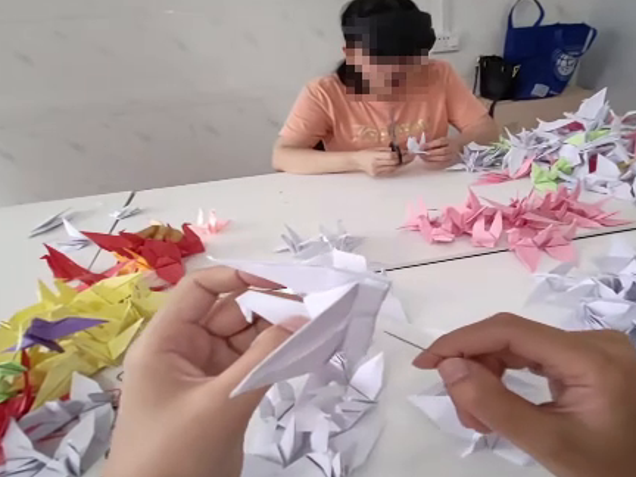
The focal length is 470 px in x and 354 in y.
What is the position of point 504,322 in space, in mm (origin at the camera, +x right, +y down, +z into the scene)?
(75, 45, 178)

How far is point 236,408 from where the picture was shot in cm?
17.3

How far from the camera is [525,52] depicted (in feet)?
6.448

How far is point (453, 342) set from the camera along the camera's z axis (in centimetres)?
18.3

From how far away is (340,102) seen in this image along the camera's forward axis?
1.211 meters

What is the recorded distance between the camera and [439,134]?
126.7 centimetres

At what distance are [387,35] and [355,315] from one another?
101.3 cm

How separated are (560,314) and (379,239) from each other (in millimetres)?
316

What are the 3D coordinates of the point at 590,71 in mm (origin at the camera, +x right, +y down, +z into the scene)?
(1307, -1061, 2134)

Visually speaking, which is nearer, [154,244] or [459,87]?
[154,244]

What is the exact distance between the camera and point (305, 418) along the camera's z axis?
0.429 metres

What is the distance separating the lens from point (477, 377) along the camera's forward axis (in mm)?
173

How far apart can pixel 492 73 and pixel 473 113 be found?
1027mm

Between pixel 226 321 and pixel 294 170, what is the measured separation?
1.016 meters

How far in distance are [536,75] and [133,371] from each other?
224.9 centimetres

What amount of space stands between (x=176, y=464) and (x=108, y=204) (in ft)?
3.423

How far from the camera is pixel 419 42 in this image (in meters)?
0.985

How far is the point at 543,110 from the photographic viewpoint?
2.026 meters

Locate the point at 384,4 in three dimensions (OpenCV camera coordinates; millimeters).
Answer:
(141, -641, 983)
